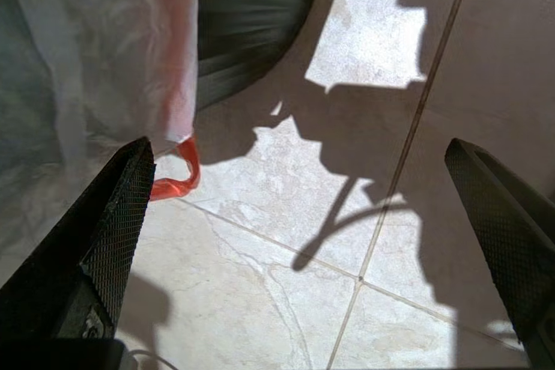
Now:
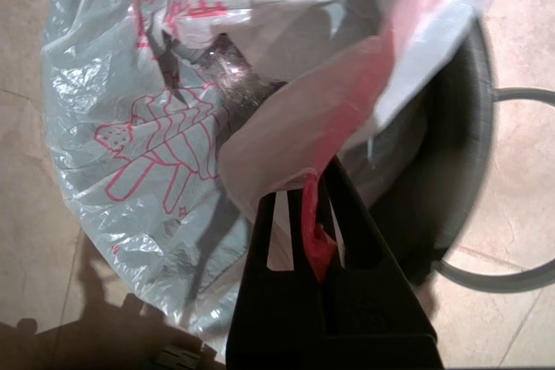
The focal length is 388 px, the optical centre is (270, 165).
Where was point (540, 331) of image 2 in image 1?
out of view
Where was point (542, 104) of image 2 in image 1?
out of view
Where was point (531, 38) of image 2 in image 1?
out of view
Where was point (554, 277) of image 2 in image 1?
out of view
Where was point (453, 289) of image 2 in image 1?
out of view
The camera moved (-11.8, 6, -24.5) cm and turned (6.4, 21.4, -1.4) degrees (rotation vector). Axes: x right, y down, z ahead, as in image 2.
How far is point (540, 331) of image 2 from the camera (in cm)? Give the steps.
Same point in image 1: out of view, so can't triangulate
Depth ~ 51.5 cm
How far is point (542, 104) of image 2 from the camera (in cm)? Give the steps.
Same point in image 1: out of view, so can't triangulate
Depth ~ 44.3 cm
